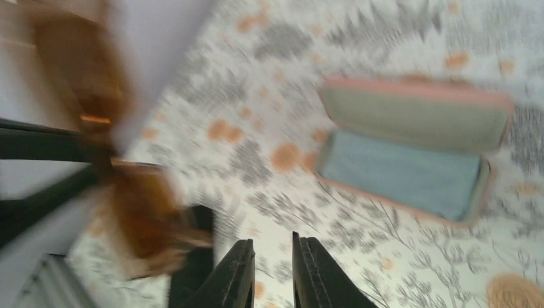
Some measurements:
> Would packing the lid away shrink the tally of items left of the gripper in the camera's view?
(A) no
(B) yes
A
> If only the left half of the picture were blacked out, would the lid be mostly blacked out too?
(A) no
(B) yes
A
